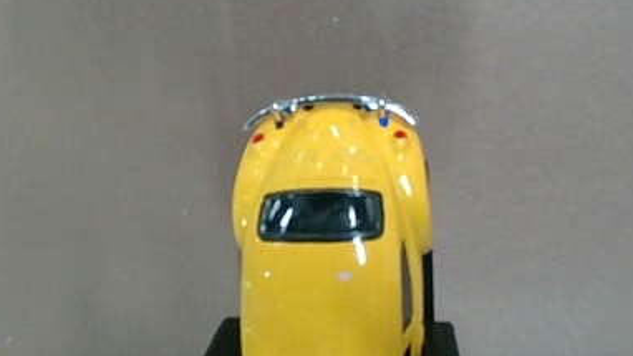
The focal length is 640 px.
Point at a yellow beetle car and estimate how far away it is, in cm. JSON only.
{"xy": [330, 196], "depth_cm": 13.4}
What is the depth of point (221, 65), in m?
0.20
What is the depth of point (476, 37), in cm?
19.2
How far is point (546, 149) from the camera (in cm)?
19.5
